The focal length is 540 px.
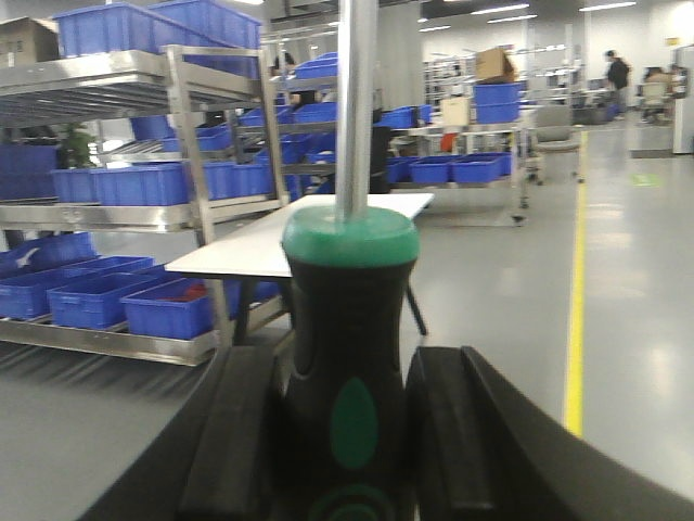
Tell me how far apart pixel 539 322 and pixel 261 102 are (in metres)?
1.68

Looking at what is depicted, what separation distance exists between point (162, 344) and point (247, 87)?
1.12m

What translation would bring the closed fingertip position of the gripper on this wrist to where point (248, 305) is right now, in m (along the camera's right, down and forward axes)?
(-0.334, 0.175, 1.699)

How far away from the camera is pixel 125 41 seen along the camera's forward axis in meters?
1.67

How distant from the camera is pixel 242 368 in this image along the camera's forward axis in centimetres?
10.1

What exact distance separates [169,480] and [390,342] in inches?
1.76

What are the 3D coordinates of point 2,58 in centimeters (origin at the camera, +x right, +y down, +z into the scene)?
(-123.8, -67.3, 194.0)

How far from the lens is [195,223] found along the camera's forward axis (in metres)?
2.00

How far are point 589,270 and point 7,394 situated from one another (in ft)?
10.22

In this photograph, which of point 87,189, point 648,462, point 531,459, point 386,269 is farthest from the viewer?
point 87,189

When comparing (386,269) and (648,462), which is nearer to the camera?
(386,269)

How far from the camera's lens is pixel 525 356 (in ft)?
7.66

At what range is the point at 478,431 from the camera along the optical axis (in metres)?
0.09

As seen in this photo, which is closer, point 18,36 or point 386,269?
point 386,269

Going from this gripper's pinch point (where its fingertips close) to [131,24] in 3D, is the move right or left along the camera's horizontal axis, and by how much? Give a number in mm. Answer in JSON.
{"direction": "left", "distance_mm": 666}

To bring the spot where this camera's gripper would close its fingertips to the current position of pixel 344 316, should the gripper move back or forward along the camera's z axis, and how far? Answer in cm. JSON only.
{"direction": "back", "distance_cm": 2.5}

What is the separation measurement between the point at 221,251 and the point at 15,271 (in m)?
1.59

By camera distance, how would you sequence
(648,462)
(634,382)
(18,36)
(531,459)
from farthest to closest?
1. (634,382)
2. (18,36)
3. (648,462)
4. (531,459)

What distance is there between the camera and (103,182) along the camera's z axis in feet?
6.50

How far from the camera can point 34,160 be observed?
9.674 feet

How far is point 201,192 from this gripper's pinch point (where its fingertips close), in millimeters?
1951

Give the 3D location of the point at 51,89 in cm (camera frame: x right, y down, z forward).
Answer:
(-100.1, -52.7, 183.1)

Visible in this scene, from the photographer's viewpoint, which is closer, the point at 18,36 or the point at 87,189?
the point at 18,36

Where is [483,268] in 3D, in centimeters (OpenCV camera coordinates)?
(85.8, 15.0, 341.2)

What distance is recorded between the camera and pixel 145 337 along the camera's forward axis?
209.8cm

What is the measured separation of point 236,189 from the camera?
7.577ft
